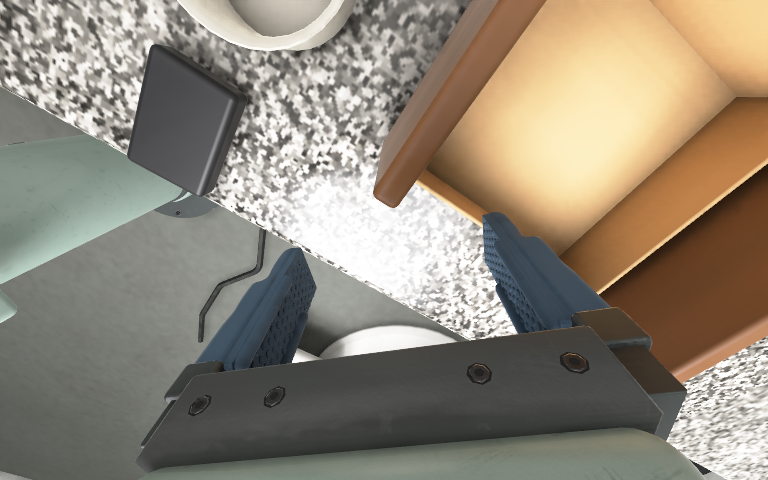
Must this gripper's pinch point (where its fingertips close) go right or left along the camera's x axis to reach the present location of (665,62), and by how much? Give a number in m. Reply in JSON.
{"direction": "right", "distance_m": 0.172}

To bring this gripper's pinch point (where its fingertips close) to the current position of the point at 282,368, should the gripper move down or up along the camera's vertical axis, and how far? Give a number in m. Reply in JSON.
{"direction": "down", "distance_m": 0.023}

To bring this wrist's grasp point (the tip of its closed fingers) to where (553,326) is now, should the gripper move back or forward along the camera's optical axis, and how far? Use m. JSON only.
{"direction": "back", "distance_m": 0.077}

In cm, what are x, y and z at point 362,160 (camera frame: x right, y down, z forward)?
(-1.8, -6.5, 23.3)

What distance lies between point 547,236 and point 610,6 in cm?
15.1

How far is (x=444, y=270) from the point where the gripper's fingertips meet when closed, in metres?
0.140

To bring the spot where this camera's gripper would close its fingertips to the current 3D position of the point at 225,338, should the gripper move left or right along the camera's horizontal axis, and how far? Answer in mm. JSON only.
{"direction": "left", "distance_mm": 59}

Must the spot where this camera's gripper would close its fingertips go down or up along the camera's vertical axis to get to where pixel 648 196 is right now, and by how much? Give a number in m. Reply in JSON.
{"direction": "up", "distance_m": 0.038}

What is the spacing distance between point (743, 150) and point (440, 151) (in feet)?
0.576

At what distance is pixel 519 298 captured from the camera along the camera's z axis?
10.6 cm

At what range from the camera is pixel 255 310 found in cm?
10.9

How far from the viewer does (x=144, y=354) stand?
1710 mm

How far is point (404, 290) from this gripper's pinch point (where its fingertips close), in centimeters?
14.7

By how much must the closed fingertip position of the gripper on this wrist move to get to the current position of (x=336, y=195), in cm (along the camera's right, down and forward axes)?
(-4.6, -4.6, 9.4)

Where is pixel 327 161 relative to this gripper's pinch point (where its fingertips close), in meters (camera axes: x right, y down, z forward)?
(-0.052, -0.072, 0.081)

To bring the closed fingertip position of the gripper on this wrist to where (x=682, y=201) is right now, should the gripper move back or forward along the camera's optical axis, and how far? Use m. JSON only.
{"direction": "forward", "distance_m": 0.029}

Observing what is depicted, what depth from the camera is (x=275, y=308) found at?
0.111m

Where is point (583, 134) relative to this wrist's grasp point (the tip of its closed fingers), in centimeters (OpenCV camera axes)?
(13.5, -8.1, 4.6)

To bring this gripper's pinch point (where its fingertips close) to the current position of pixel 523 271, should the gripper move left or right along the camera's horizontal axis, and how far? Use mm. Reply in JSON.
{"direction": "right", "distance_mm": 42}

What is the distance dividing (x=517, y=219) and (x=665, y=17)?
143 mm
